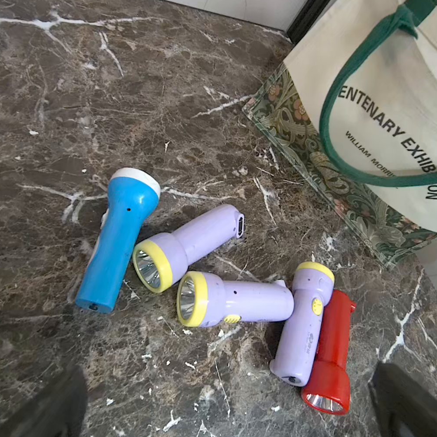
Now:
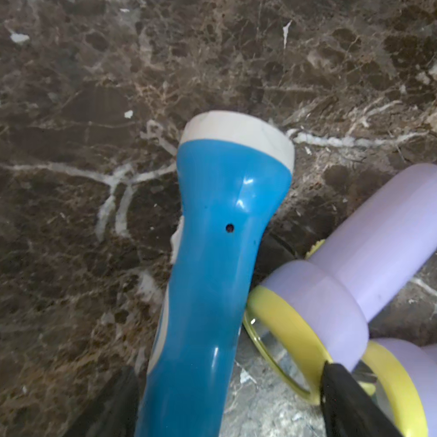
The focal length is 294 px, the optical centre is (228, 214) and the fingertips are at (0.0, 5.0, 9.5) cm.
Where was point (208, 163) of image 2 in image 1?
[121, 184]
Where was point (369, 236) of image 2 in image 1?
[193, 226]
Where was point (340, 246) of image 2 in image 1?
[182, 230]
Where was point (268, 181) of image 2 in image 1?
[146, 194]
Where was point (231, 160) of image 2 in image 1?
[131, 184]
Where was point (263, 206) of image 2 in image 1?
[145, 203]
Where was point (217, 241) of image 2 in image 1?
[122, 214]
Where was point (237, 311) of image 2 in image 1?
[131, 244]
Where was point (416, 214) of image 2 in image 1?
[215, 220]
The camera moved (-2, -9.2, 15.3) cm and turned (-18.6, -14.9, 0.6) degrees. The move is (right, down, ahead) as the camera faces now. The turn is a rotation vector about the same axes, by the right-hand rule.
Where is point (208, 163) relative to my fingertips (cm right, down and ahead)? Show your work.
Same point in image 1: (121, 184)
Lens distortion: small
Corrected for the turn = (121, 184) rotated by (18.6, 14.9, -0.6) degrees = (196, 86)
Shift in y = 86 - 163 = -77 px
Pixels from centre = 86 - 214 = -128 px
Depth = (focal length · move down - pixels from centre · move ahead) / shift = (294 · (-9.2) - (-128) · 15.3) / (-77) = (-2704.8 - (-1958.4)) / (-77) = -746.4 / (-77) = 9.7 cm
Right of the camera = (x - centre x) · depth / focal length = (208 - 228) · 9.7 / 294 = -0.7 cm
Down from the camera = (y - centre y) · depth / focal length = (163 - 214) · 9.7 / 294 = -1.7 cm
From the fingertips = (right, down, depth) - fingertips = (-0.7, -1.7, 9.7) - (0.0, 5.0, 9.5) = (-0.7, -6.7, 0.2) cm
Would closing now pinch that exact spot? no
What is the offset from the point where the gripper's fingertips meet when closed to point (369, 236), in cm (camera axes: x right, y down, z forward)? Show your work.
Same point in image 1: (193, 226)
Lens distortion: small
Corrected for the turn = (193, 226) rotated by (18.6, 14.9, -0.6) degrees = (270, 128)
Shift in y = 128 - 236 = -108 px
Pixels from centre = 128 - 214 = -86 px
Depth = (focal length · move down - pixels from centre · move ahead) / shift = (294 · (-9.2) - (-86) · 15.3) / (-108) = (-2704.8 - (-1315.8)) / (-108) = -1389 / (-108) = 12.9 cm
Right of the camera = (x - centre x) · depth / focal length = (369 - 228) · 12.9 / 294 = 6.2 cm
Down from the camera = (y - centre y) · depth / focal length = (236 - 214) · 12.9 / 294 = 1.0 cm
From the fingertips = (right, down, depth) - fingertips = (6.2, 1.0, 12.9) - (0.0, 5.0, 9.5) = (6.2, -4.0, 3.4) cm
Would closing now pinch that exact spot? no
